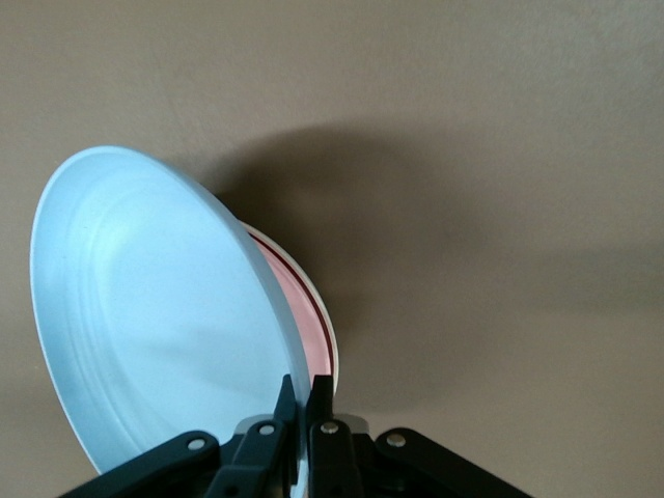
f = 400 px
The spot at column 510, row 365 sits twenty-five centimetres from the camera.
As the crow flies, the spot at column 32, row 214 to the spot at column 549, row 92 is thirty-seven centimetres.
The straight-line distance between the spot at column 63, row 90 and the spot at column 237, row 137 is thirteen centimetres.
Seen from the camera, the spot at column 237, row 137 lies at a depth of twenty-five centimetres.
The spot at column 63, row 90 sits twenty-seven centimetres from the camera.
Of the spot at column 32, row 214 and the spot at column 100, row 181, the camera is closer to the spot at column 100, row 181.
